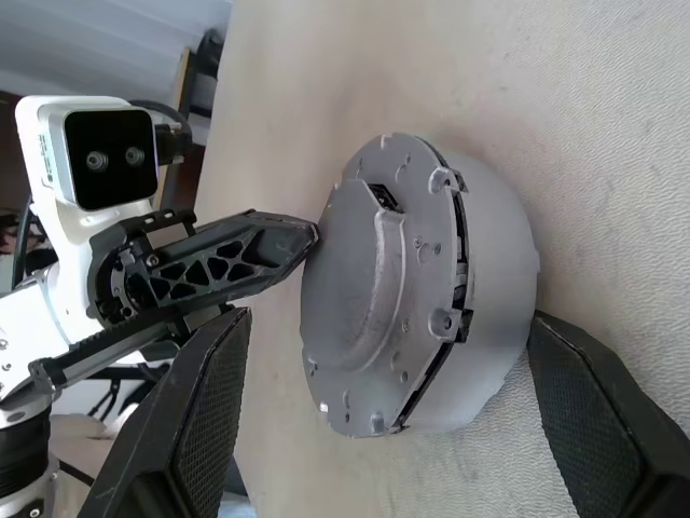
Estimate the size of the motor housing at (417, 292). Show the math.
Actual span ≈ 6.9 cm
Edges: (386, 434), (449, 154)
Apparent span = √((449 - 386)² + (434 - 154)²) = 287 px
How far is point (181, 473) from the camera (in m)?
0.060
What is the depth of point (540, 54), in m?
0.115
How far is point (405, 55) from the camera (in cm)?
17.3
